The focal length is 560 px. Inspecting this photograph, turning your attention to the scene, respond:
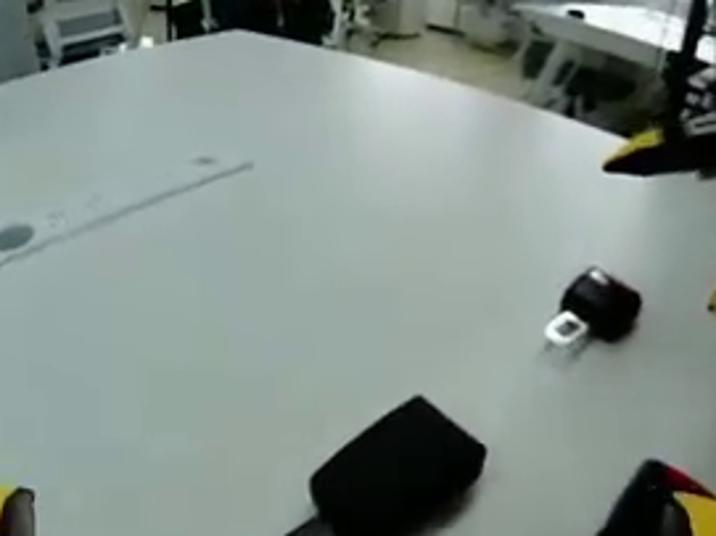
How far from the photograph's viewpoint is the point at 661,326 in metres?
0.384

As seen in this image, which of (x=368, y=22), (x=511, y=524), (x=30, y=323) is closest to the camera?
(x=511, y=524)

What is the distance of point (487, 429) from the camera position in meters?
0.303

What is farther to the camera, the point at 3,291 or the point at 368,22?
the point at 368,22

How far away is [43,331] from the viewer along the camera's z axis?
33.6cm

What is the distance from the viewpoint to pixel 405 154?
0.606m

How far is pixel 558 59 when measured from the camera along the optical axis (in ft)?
6.672

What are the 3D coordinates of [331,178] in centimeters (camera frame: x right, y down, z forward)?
(-2.6, -8.8, 54.7)

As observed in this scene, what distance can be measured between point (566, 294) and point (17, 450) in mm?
367

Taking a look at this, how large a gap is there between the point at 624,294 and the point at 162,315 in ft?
1.061

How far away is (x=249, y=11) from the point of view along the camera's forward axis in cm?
251.8

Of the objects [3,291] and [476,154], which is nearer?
[3,291]

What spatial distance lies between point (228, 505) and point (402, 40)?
485.6cm

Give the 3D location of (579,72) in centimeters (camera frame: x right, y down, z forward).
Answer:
(94.2, -80.7, 212.2)

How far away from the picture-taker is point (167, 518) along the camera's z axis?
9.51 inches

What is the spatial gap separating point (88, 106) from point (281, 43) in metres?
0.463

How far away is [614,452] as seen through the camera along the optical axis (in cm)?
28.8

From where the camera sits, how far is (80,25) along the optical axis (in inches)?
89.01

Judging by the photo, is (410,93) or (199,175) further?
(410,93)

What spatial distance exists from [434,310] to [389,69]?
0.627m

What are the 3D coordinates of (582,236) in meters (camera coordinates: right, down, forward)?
(0.206, -0.027, 0.485)

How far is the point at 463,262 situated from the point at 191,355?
0.221 m

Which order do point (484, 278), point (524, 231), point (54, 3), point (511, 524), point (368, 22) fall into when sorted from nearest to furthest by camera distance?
point (511, 524) → point (484, 278) → point (524, 231) → point (54, 3) → point (368, 22)
